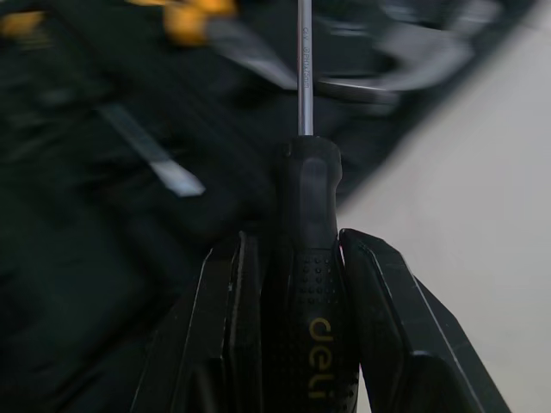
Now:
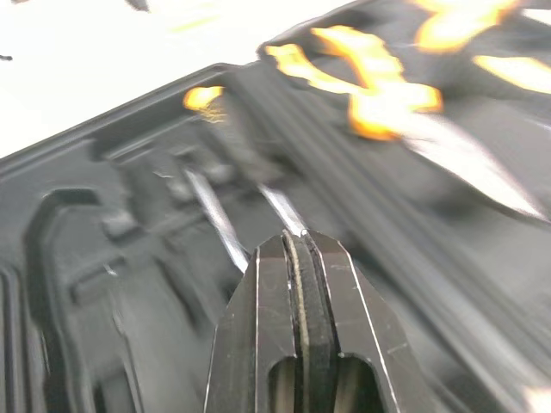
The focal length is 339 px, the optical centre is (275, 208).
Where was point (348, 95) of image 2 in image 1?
[161, 7]
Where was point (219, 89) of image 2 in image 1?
[37, 12]
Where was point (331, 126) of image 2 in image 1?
[146, 41]
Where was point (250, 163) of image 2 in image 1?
[80, 85]
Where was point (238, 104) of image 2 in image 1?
[60, 28]
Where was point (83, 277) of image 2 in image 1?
out of view
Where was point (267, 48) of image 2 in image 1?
out of view
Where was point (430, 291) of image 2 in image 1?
[228, 160]
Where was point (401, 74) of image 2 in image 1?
out of view
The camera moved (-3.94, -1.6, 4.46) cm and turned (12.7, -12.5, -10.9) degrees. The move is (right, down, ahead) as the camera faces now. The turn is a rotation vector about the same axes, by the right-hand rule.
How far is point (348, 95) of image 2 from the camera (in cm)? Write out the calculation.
Same point in image 1: (161, 7)
Lens distortion: small
With the camera's turn undone = (161, 7) rotated by (-12.7, 12.5, 10.9) degrees = (273, 94)
Disparity in x = 273 − 348 = -75 px
Pixels from centre = 273 − 275 = -2 px
Depth = (focal length × move right − pixels from centre × move ahead) / disparity = (339 × (-3.94) − (-2) × 4.46) / (-75) = (-1335.66 − (-8.92)) / (-75) = -1326.74 / (-75) = 17.7 cm
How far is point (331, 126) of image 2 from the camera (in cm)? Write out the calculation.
Same point in image 1: (146, 41)
Lens distortion: small
With the camera's turn undone = (146, 41) rotated by (-12.7, 12.5, 10.9) degrees = (254, 120)
Disparity in x = 254 − 331 = -77 px
Pixels from centre = 254 − 275 = -21 px
Depth = (focal length × move right − pixels from centre × move ahead) / disparity = (339 × (-3.94) − (-21) × 4.46) / (-77) = (-1335.66 − (-93.66)) / (-77) = -1242 / (-77) = 16.1 cm
